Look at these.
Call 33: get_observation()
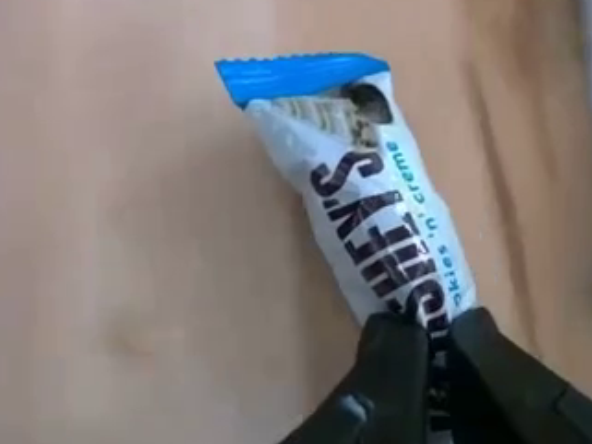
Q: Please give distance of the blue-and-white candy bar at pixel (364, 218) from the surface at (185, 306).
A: About 4.2 cm
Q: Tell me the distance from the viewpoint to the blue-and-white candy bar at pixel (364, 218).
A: About 10.2 cm
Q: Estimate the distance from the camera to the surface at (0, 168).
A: About 13.6 cm
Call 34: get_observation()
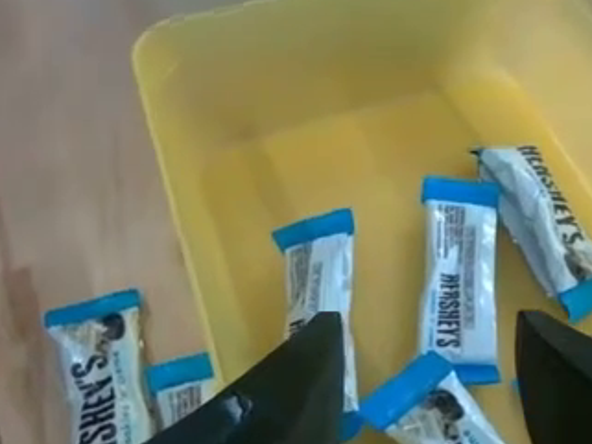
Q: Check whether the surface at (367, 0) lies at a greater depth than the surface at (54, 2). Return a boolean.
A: False
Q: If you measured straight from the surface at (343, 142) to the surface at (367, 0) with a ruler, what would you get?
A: About 6.4 cm
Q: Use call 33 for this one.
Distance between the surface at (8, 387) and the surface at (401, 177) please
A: About 8.2 cm
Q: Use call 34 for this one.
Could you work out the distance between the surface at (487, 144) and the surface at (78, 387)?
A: About 20.0 cm
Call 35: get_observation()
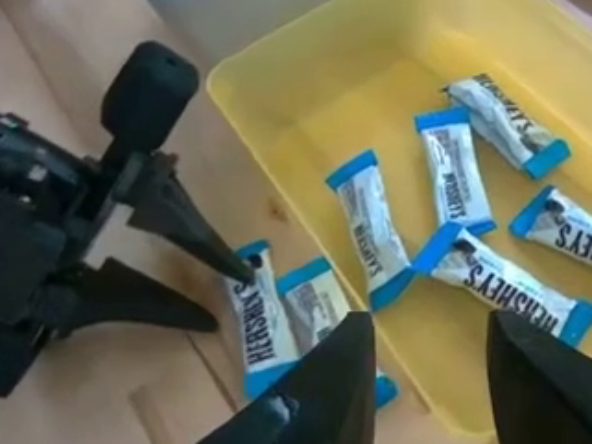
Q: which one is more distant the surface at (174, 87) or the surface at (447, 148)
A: The surface at (447, 148)
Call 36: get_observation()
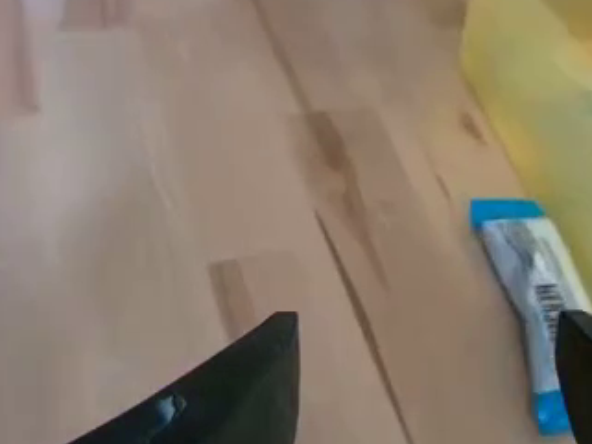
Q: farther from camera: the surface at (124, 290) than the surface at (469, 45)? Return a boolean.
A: False
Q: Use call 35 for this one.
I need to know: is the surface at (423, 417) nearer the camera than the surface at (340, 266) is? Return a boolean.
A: True
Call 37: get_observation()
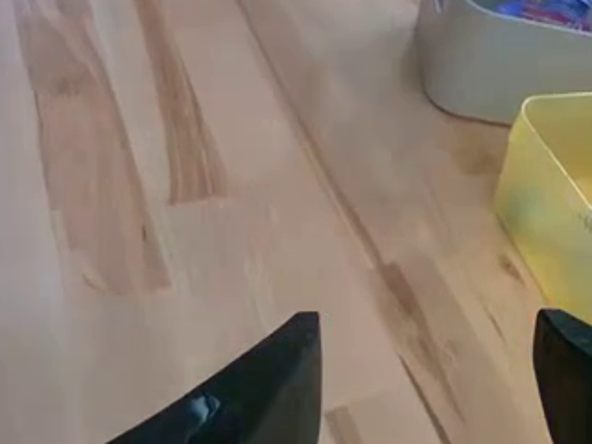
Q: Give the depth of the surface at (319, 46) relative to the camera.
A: About 42.4 cm
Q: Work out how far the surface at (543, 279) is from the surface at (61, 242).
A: About 23.8 cm
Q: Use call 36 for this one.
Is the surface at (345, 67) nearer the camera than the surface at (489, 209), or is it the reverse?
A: The surface at (489, 209)
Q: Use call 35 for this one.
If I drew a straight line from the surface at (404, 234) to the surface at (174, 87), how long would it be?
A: About 14.6 cm
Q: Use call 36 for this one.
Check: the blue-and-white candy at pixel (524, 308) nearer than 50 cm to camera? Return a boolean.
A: True
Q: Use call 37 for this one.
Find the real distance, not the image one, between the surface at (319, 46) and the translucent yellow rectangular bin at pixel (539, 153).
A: About 19.1 cm
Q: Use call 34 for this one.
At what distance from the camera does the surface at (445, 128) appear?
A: About 28.5 cm
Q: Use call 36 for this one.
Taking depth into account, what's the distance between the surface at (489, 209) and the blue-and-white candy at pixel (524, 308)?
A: About 4.5 cm
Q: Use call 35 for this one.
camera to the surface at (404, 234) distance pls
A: About 34.1 cm
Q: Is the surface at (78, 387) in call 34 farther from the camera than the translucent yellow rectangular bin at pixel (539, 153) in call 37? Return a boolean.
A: False
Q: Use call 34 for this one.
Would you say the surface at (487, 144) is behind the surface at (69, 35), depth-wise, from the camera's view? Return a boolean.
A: False
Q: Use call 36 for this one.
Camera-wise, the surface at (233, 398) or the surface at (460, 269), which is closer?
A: The surface at (233, 398)
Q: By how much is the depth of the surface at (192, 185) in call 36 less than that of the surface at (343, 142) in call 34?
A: 5.3 cm
